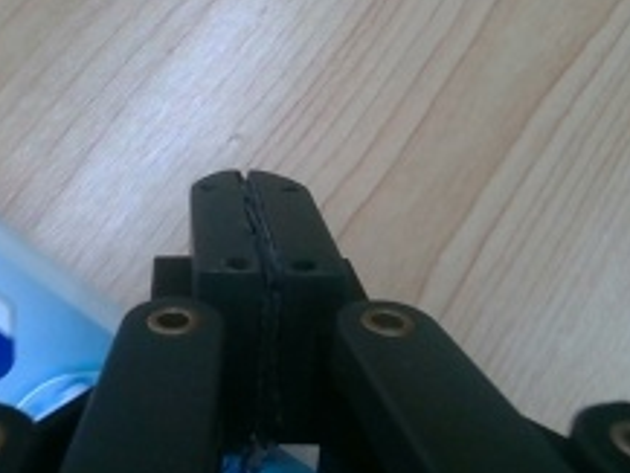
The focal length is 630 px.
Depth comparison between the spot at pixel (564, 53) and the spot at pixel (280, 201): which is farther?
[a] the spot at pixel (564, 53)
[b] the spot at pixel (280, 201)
[a] the spot at pixel (564, 53)
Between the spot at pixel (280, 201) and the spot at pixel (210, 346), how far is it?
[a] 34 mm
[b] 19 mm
[a] 34 mm
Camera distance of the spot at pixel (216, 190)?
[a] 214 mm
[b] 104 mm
[b] 104 mm
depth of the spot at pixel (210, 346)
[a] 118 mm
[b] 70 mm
[b] 70 mm
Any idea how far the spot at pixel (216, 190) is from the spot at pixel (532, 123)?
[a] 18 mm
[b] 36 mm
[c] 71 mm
[c] 71 mm
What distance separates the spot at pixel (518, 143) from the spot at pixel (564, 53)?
25 mm
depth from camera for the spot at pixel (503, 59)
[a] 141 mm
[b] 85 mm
[a] 141 mm
